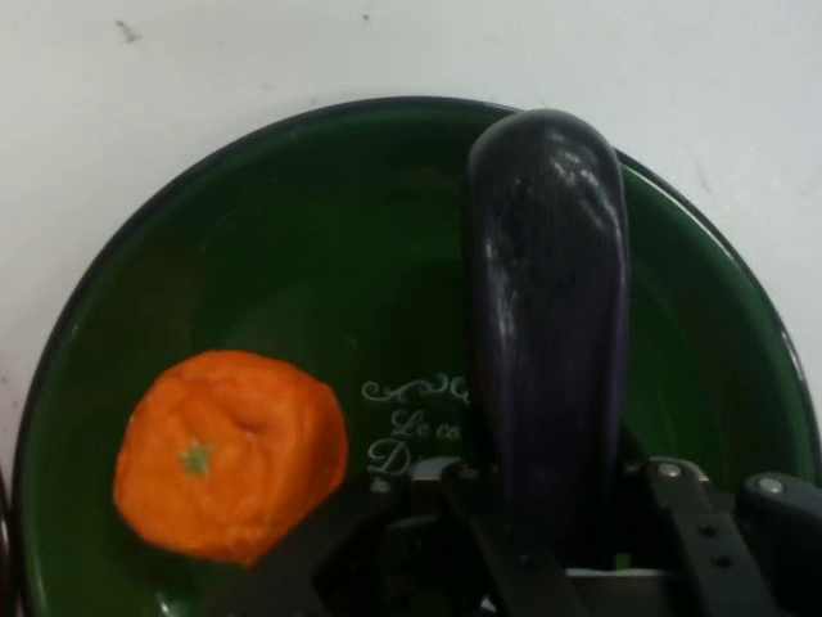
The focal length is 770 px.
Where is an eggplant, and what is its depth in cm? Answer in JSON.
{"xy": [551, 309], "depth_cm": 14.8}
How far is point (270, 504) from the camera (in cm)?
20.1
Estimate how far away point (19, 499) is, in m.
0.22
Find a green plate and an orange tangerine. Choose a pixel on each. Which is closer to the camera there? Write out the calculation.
Green plate: pixel (257, 233), depth ≈ 25.0 cm
Orange tangerine: pixel (233, 453), depth ≈ 20.4 cm
Compare the depths: 20.4 < 25.0
Closer to the camera: orange tangerine
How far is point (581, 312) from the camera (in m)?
0.15
